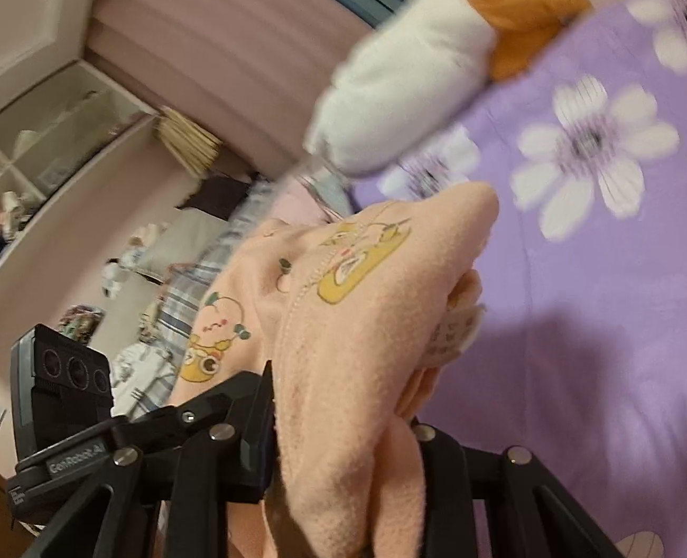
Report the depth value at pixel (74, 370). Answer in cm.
The camera is 13.2 cm from pixel (74, 370).
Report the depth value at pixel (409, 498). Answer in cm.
The camera is 6.0 cm from pixel (409, 498).
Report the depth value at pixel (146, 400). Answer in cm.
The camera is 79.6 cm from pixel (146, 400).
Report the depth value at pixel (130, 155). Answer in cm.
The camera is 145.8 cm from pixel (130, 155).
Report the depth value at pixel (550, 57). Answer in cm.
The camera is 32.1 cm from pixel (550, 57).
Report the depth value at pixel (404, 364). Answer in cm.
The camera is 7.3 cm from pixel (404, 364).
